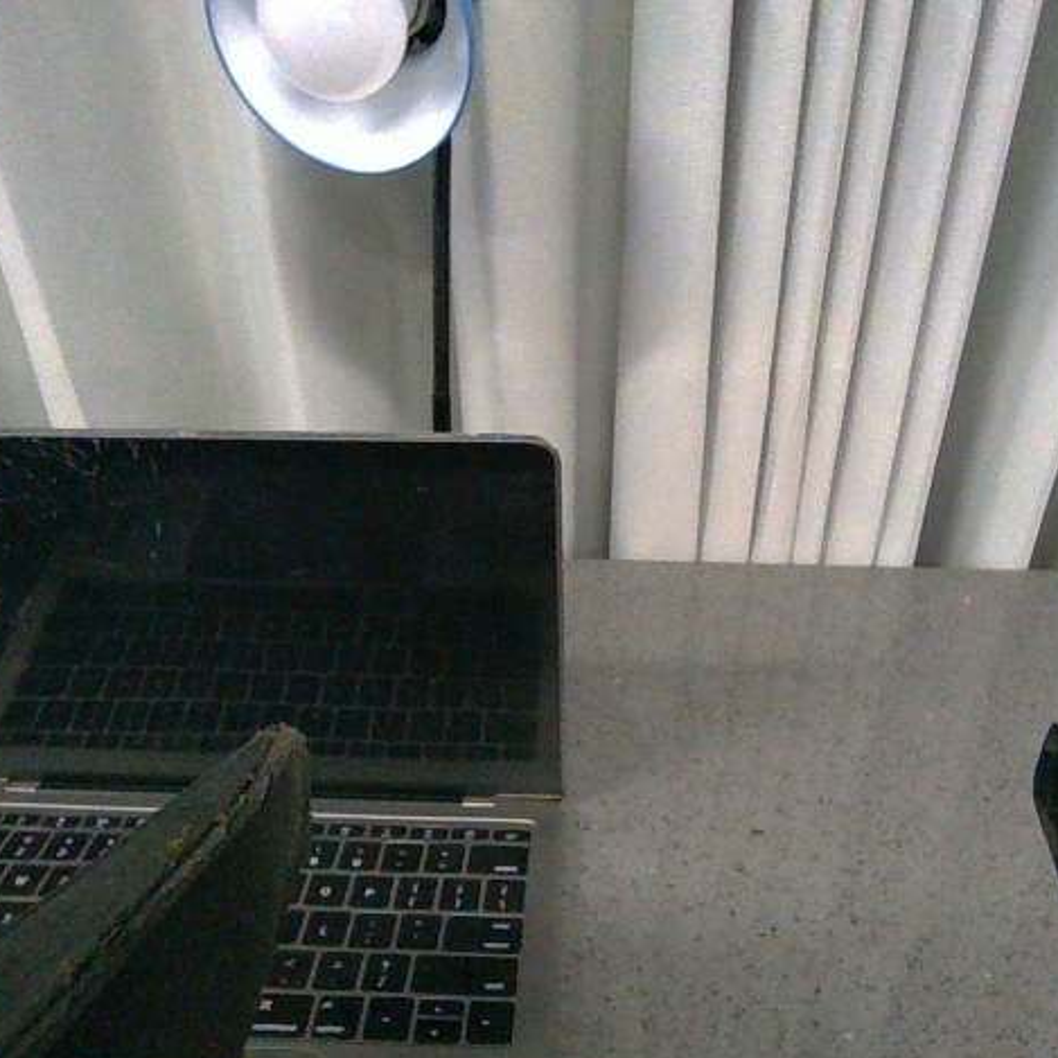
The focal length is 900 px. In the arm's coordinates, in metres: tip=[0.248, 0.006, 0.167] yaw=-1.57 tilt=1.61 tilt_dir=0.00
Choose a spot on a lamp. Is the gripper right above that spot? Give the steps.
Lamp: pixel (334, 68)
Spot straight below the gripper: below the image
Offset right in the image ≈ -0.107 m
Offset up in the image ≈ 0.330 m
Image right, in the arm's axes = (cos(yaw), sin(yaw)) = (cos(-1.57), sin(-1.57)) = (0.001, -1.000)
Image up, in the arm's axes = (-sin(yaw), cos(yaw)) = (1.000, 0.001)
Move = offset right × image right + offset up × image up = -0.107 × (0.001, -1.000) + 0.330 × (1.000, 0.001) = (0.330, 0.107) m
Goal = tip + move = (0.248, 0.006) + (0.330, 0.107) = (0.578, 0.113) m
Distance to move = √(0.330² + 0.107²) = 0.347 m
Lined up (within 0.02 m)? 0.347 ≥ 0.02, so no
